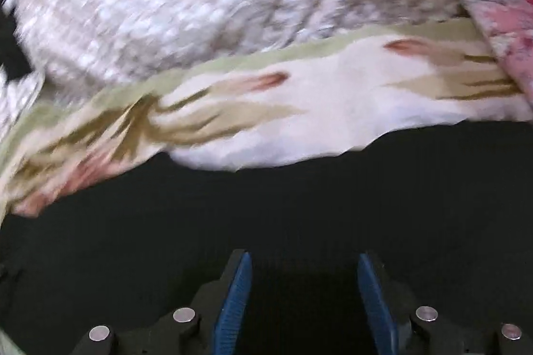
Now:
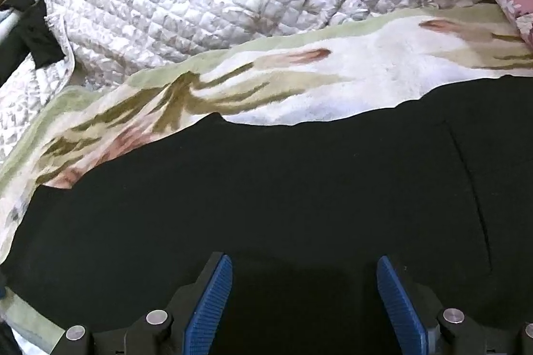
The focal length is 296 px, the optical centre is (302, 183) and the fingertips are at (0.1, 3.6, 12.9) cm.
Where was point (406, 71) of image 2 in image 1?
[362, 105]
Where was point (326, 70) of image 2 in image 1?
[281, 100]
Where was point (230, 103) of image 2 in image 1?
[183, 135]
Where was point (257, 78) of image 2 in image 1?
[211, 108]
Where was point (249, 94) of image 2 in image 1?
[202, 125]
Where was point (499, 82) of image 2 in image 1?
[456, 127]
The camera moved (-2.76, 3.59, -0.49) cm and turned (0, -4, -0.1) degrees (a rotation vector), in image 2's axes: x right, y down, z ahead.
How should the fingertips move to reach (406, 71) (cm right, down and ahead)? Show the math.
Match in image 1: (362, 105)
Lens distortion: too large to triangulate
Depth: about 25.2 cm
Right of the camera: about 9.7 cm
Down from the camera: about -10.6 cm
From the fingertips = (right, down, depth) - fingertips = (9.7, -10.6, 25.2) - (0.1, 3.6, 12.9) = (9.6, -14.2, 12.3) cm
Is that point where the fingertips would close? no
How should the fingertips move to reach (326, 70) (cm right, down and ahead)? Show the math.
Match in image 1: (281, 100)
Lens distortion: too large to triangulate
Depth: about 29.5 cm
Right of the camera: about 2.6 cm
Down from the camera: about -11.9 cm
From the fingertips = (right, down, depth) - fingertips = (2.6, -11.9, 29.5) - (0.1, 3.6, 12.9) = (2.5, -15.5, 16.6) cm
Is that point where the fingertips would close? no
